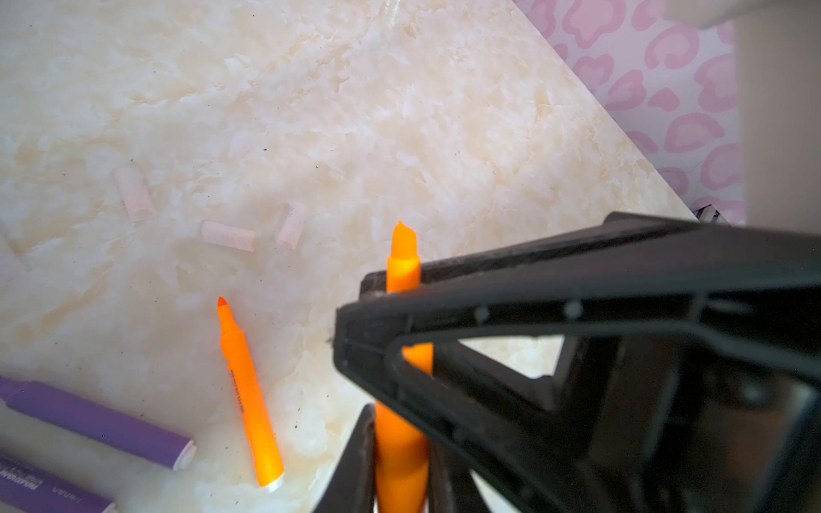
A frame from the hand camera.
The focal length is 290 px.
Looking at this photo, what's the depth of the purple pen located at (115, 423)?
169 millimetres

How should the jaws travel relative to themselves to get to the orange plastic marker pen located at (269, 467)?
82 millimetres left, then 109 millimetres down, then 48 millimetres forward

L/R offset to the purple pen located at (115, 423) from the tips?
166 millimetres left

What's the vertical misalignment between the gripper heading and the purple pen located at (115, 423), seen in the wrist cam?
71 millimetres down

